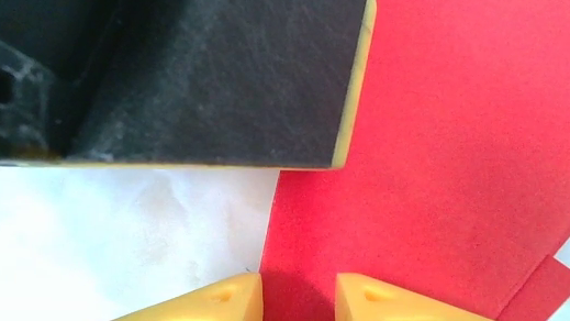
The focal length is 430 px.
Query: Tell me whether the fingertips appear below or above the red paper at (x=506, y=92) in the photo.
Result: Below
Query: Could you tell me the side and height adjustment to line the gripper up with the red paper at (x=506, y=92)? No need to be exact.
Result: Right by 6 cm and up by 3 cm
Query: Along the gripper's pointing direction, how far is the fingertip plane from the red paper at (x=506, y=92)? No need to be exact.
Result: Approx. 4 cm
